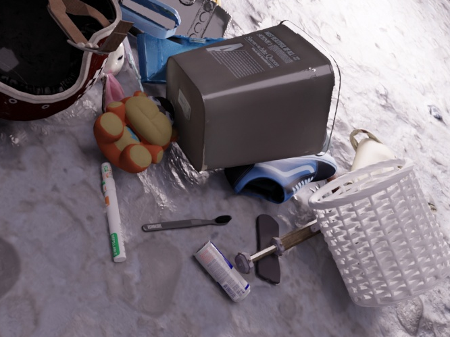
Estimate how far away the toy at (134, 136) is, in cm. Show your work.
Endpoints: (93, 132), (174, 132)
Real size: about 12.2 cm
Apparent size = 174 - 93 = 81 px
Focal length: about 620 px
Depth = focal length * real size / apparent size = 620 * 12.2 / 81 = 93.4 cm
